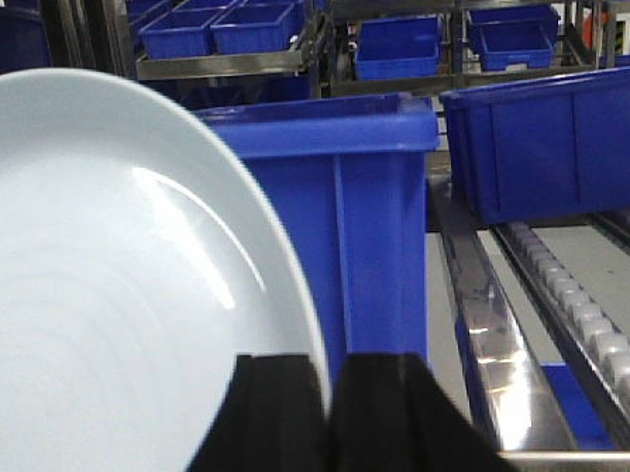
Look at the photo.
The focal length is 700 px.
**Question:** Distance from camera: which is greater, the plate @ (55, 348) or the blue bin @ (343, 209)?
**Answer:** Looks like the blue bin.

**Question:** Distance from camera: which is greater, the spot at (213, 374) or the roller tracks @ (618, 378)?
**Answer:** Looks like the roller tracks @ (618, 378).

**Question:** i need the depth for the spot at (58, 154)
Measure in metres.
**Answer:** The depth is 0.187 metres.

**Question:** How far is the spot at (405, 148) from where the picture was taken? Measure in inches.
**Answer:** It's roughly 10.8 inches from the lens.

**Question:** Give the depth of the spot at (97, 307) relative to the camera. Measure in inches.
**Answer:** The camera is 7.1 inches from the spot at (97, 307).

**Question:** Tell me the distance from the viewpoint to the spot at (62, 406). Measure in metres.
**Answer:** 0.183 metres from the camera.

